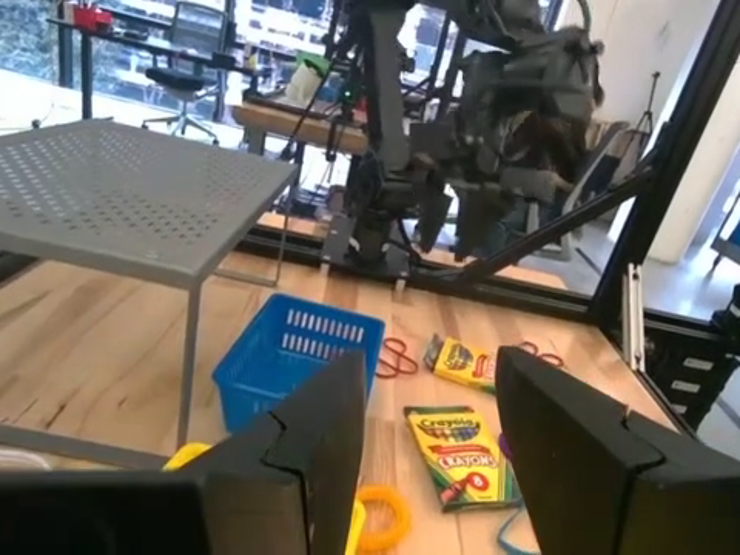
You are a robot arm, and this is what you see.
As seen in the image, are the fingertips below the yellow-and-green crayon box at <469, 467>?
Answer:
no
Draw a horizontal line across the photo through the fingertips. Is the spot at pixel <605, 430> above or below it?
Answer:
below
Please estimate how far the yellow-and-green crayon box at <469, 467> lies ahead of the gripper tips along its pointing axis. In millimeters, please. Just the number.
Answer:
229
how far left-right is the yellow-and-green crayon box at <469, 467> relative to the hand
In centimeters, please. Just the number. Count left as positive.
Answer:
-5.1
